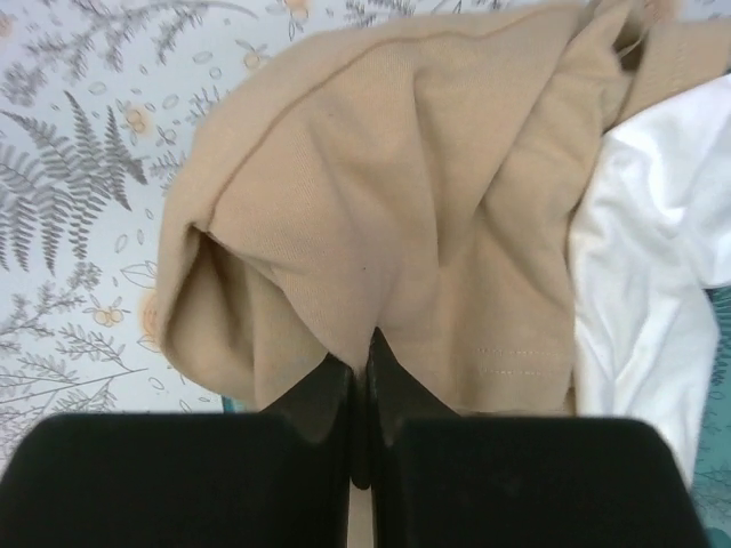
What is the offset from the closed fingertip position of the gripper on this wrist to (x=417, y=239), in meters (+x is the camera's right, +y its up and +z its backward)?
(0.019, 0.033, -0.005)

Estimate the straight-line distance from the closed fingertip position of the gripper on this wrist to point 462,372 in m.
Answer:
0.06

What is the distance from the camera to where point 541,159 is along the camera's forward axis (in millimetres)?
176

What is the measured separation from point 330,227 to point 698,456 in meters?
0.28

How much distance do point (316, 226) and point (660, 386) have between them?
0.20m

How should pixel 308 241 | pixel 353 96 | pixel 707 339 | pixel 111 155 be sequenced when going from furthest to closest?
pixel 111 155
pixel 707 339
pixel 353 96
pixel 308 241

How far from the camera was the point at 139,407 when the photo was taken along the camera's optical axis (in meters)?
0.29

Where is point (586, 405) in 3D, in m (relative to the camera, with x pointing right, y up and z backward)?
(0.098, -0.056, -0.197)

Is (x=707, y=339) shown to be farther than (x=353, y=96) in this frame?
Yes

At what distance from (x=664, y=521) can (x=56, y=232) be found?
0.33 meters

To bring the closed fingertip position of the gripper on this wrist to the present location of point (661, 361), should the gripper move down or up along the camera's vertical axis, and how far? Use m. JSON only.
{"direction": "down", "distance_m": 0.021}

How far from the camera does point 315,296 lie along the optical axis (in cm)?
12.1

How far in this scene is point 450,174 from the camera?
17.2 centimetres

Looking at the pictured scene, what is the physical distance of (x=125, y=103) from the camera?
0.26 metres

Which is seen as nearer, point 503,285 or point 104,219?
point 503,285

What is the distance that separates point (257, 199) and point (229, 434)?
0.10m

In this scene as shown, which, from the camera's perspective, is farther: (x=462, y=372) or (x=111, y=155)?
(x=111, y=155)

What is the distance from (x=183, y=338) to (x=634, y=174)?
183 mm

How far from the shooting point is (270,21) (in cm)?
25.1

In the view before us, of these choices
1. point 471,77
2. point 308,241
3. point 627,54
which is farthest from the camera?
point 627,54

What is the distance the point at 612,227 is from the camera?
0.608 feet

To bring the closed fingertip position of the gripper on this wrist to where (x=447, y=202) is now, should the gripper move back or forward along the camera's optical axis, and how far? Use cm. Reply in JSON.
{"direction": "forward", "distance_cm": 2.5}

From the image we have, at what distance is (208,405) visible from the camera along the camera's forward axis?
284 millimetres

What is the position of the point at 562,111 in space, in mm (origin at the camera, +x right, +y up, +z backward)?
(78, 67, -177)

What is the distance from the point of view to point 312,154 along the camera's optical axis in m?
0.13

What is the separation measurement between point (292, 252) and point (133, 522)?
9.3cm

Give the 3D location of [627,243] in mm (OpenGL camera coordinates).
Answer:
(111, 15, -189)
